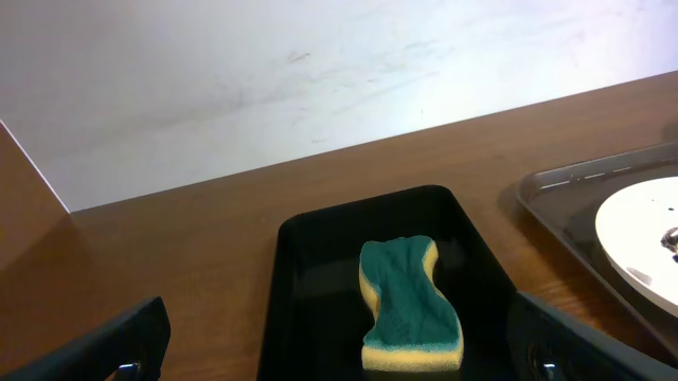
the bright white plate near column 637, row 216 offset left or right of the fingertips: 274mm right
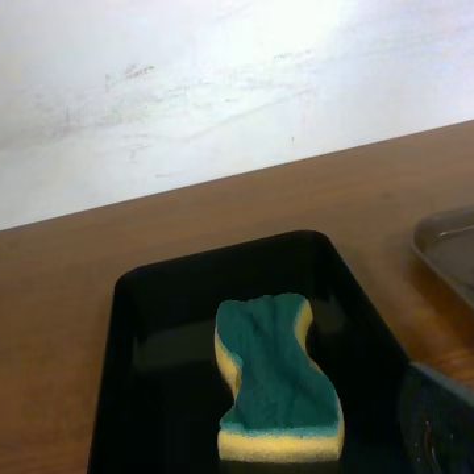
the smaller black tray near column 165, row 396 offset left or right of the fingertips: 18mm left
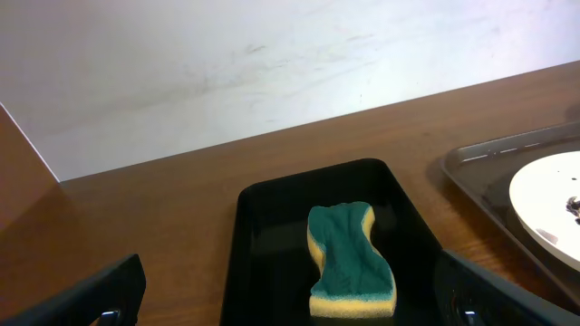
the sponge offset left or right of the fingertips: 50mm right
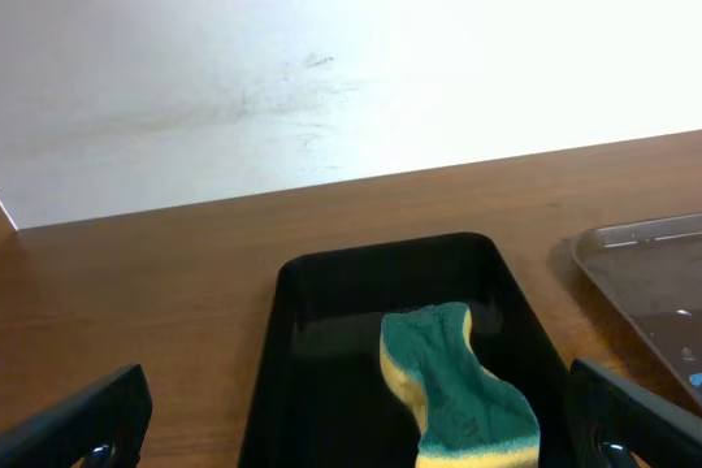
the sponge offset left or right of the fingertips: 63mm right
